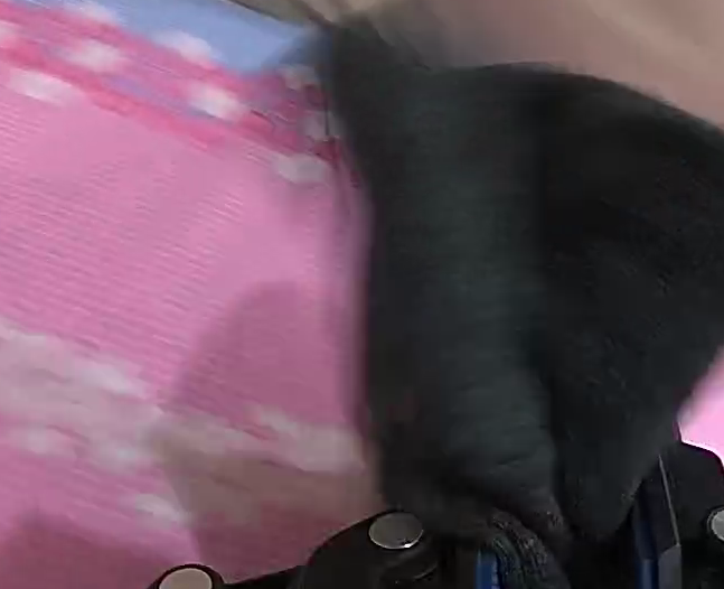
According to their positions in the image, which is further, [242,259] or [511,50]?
[511,50]

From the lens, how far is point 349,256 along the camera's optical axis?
1.238 ft

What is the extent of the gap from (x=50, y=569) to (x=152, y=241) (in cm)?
17.3

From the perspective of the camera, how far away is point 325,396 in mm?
308

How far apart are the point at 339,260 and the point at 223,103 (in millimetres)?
148

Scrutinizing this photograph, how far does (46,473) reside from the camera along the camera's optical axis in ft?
0.79

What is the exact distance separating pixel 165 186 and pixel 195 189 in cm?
1.7

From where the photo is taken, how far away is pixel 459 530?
0.09 m

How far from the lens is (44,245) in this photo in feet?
1.03

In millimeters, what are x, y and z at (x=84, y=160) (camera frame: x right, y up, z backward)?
(-159, 68, -361)

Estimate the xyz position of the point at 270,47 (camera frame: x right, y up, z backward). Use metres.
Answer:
(-0.078, 0.184, -0.508)

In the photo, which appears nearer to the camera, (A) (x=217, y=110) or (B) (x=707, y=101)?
(A) (x=217, y=110)

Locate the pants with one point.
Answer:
[519, 280]

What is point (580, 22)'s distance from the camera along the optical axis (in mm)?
472

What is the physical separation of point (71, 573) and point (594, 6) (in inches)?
18.73

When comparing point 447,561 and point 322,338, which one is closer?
point 447,561

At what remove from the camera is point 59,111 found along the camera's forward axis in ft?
1.25

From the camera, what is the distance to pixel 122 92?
41.3cm
